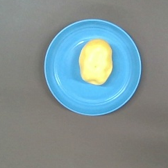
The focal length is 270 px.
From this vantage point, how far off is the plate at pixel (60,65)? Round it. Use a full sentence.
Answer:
Measured from the camera, the plate at pixel (60,65) is 56 centimeters away.
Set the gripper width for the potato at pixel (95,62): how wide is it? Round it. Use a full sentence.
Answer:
The potato at pixel (95,62) measures 7 centimeters across.
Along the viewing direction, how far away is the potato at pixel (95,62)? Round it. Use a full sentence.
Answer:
The potato at pixel (95,62) is at a depth of 52 centimeters.
